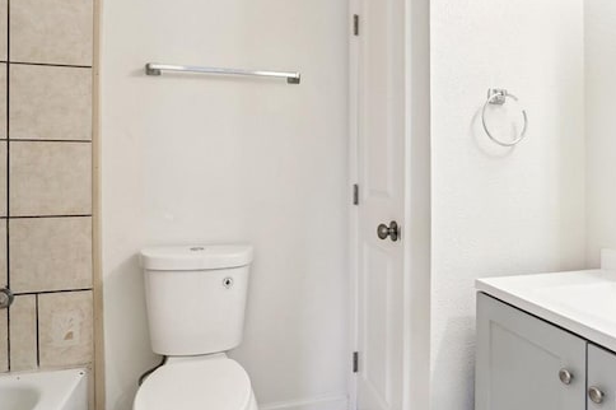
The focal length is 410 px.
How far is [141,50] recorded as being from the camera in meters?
1.60

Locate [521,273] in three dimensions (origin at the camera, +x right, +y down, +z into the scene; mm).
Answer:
(657, 209, 1216)

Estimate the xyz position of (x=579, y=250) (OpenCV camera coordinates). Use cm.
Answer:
(88, 15, 127)

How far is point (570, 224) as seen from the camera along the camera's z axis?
1256 mm

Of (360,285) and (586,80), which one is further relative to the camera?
(360,285)

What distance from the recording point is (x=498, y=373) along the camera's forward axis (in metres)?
1.02

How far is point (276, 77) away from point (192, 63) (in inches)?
13.2

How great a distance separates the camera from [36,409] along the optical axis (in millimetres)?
1344

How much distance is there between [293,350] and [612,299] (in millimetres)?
1224

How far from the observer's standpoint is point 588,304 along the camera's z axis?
1015 millimetres

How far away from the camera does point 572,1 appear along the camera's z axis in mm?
1221

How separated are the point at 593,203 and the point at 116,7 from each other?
1.84 meters

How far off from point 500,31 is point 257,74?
92 cm

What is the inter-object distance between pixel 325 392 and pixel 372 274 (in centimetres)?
64

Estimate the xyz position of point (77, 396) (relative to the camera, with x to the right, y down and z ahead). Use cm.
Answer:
(-81, 67, 153)

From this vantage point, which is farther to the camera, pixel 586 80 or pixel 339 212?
pixel 339 212

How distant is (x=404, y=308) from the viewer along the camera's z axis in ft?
4.26

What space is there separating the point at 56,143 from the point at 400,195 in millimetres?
1264

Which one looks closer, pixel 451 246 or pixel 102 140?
pixel 451 246

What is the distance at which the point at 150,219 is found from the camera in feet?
5.40

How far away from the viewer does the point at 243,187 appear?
1.72 m
